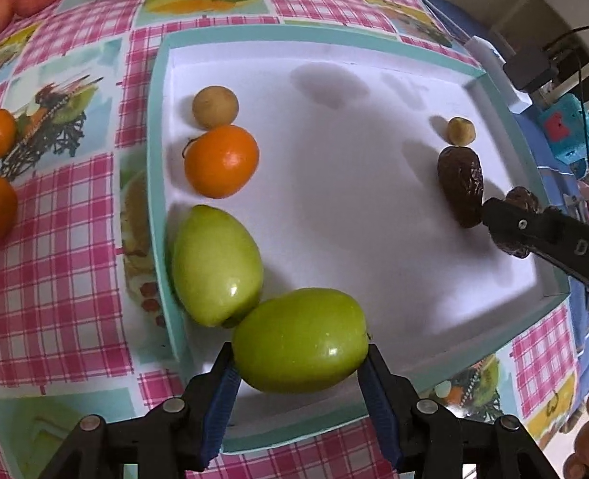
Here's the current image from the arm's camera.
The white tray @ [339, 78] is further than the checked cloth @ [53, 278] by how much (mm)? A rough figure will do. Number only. 75
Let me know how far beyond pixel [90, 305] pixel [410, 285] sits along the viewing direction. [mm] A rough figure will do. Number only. 40
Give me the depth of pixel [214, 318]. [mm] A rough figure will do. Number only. 102
